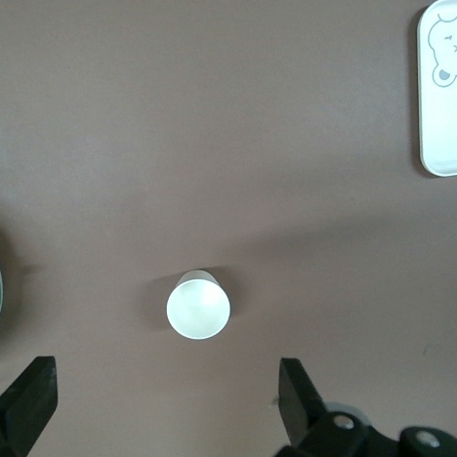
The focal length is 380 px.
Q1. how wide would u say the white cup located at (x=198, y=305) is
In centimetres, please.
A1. 7.2cm.

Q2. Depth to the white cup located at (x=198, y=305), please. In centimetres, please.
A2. 44.8cm.

